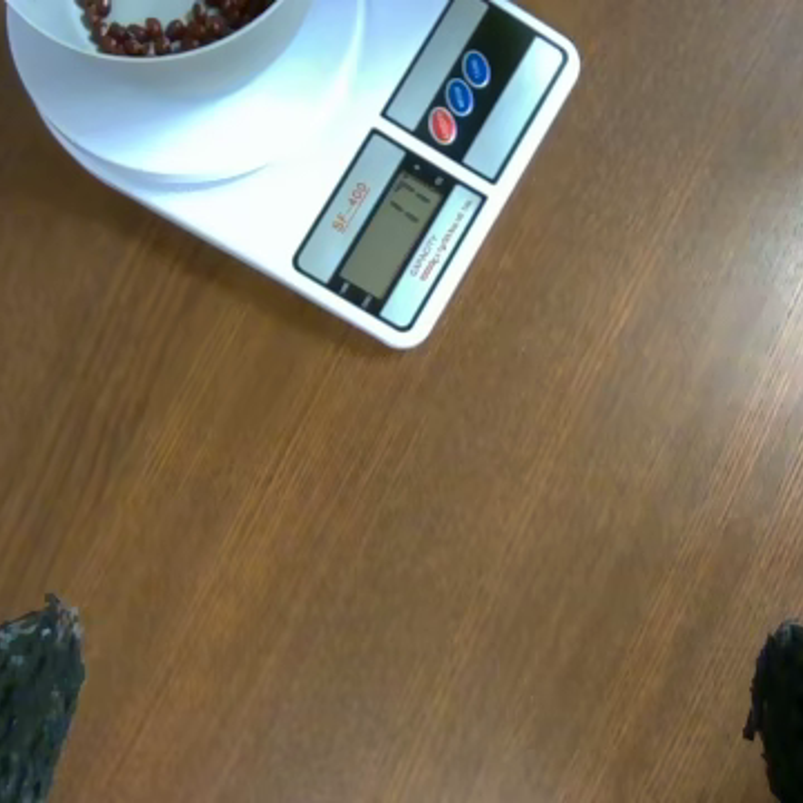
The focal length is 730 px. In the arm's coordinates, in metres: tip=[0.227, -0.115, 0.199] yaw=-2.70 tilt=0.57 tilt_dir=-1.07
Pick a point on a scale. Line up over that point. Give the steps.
Scale: pixel (335, 168)
Where the gripper would land: (443, 540)
Error right in the image ≈ -0.045 m
Error up in the image ≈ 0.152 m
Image right, in the arm's axes = (cos(yaw), sin(yaw)) = (cos(-2.70), sin(-2.70)) = (-0.904, -0.427)
Image up, in the arm's axes = (-sin(yaw), cos(yaw)) = (0.427, -0.904)
Move = error right × image right + error up × image up = -0.045 × (-0.904, -0.427) + 0.152 × (0.427, -0.904) = (0.106, -0.118) m
New position = tip + move = (0.227, -0.115) + (0.106, -0.118) = (0.333, -0.233) m
Length of the move = √(0.106² + (-0.118)²) = 0.159 m
Lined up before the move (within 0.02 m)? 0.159 ≥ 0.02, so no
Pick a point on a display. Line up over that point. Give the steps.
Display: pixel (400, 221)
Where the gripper would land: (443, 540)
Error right in the image ≈ -0.019 m
Error up in the image ≈ 0.131 m
Image right, in the arm's axes = (cos(yaw), sin(yaw)) = (cos(-2.70), sin(-2.70)) = (-0.904, -0.427)
Image up, in the arm's axes = (-sin(yaw), cos(yaw)) = (0.427, -0.904)
Move = error right × image right + error up × image up = -0.019 × (-0.904, -0.427) + 0.131 × (0.427, -0.904) = (0.073, -0.110) m
New position = tip + move = (0.227, -0.115) + (0.073, -0.110) = (0.300, -0.225) m
Length of the move = √(0.073² + (-0.110)²) = 0.132 m
Lined up before the move (within 0.02 m)? 0.132 ≥ 0.02, so no
